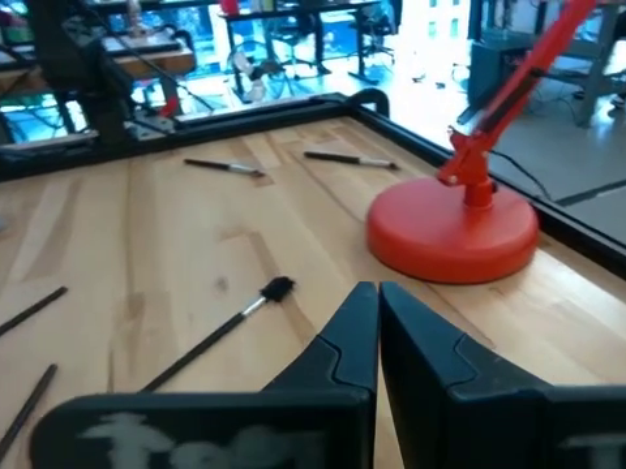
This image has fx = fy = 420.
Between the spot at pixel column 264, row 133 and the spot at pixel column 463, row 102, the object deeper in the scene is the spot at pixel column 463, row 102.
From the lens, the spot at pixel column 65, row 292 is about 36 cm away.
Looking through the camera, the spot at pixel column 247, row 440 is about 3 cm away.
A straight line from the spot at pixel column 51, row 153 to the spot at pixel column 463, row 102 would be 339 cm long.
